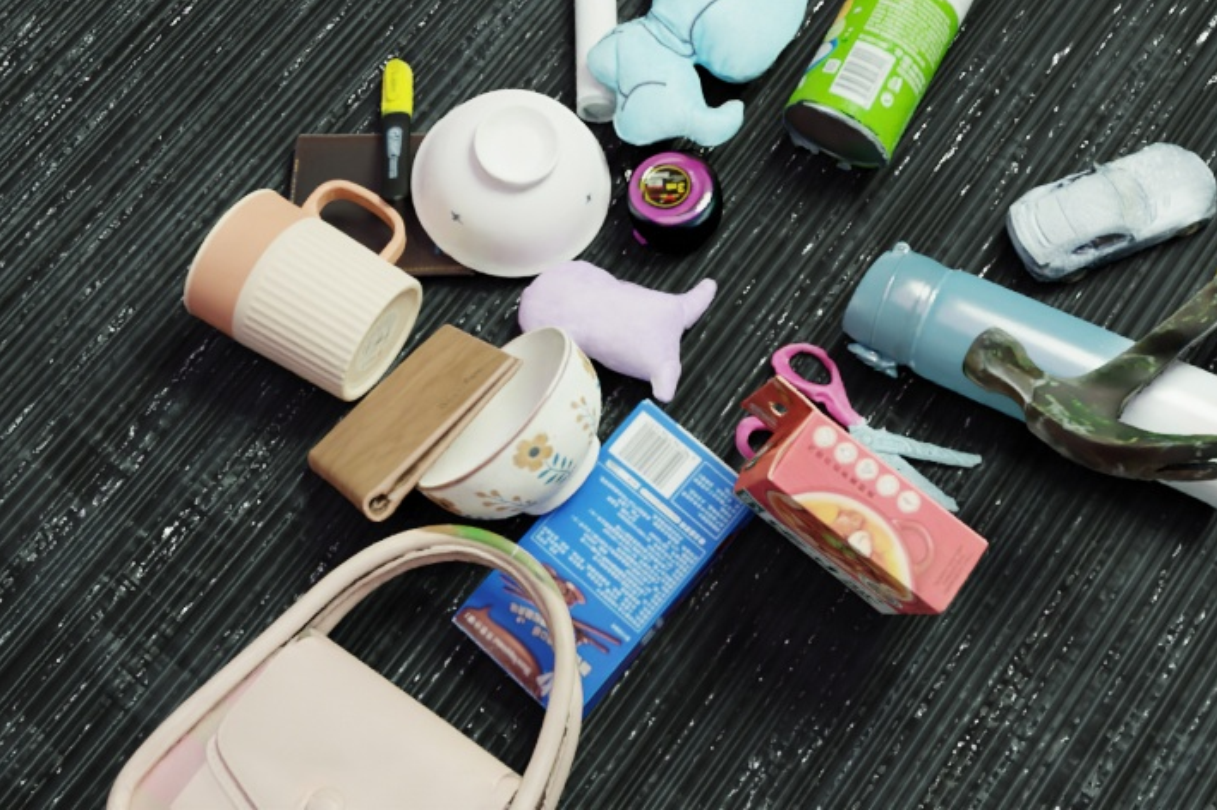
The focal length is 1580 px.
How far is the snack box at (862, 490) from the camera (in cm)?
78.2
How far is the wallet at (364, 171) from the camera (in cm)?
95.5
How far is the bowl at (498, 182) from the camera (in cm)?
91.3
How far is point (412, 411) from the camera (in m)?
0.85
